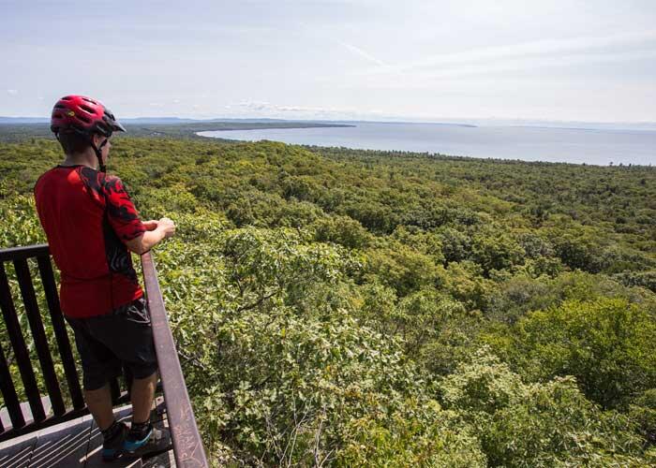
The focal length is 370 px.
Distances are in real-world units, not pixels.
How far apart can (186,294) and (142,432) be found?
8.05ft

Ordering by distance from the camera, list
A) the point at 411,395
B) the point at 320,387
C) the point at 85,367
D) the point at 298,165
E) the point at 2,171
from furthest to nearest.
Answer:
1. the point at 298,165
2. the point at 2,171
3. the point at 411,395
4. the point at 320,387
5. the point at 85,367

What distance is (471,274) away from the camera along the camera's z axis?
3934cm

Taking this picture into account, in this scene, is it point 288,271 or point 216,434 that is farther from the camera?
point 288,271

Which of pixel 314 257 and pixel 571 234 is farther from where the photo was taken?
pixel 571 234

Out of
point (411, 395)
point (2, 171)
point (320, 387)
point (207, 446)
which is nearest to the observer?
point (207, 446)

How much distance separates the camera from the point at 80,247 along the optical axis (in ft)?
5.90

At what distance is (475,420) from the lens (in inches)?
446

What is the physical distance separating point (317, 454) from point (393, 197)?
202ft

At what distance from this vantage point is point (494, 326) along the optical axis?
964 inches

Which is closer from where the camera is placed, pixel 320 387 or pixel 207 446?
pixel 207 446

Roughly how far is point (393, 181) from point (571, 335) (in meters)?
61.7

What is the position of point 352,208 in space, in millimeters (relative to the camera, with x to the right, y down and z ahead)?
(3852, -3997, 56844)

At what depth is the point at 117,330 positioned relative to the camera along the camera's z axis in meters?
2.00

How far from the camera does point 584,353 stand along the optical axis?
1720 cm

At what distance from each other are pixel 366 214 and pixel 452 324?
33.8 meters

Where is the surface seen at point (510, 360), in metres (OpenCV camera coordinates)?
(9.26, 6.45, 18.62)

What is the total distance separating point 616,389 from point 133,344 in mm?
21900

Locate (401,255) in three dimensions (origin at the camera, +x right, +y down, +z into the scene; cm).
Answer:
(743, 222, 3700)

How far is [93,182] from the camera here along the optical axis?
1750 mm

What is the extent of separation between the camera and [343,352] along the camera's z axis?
4484 millimetres

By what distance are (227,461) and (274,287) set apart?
11.4ft

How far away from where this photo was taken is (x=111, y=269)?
1.91 meters
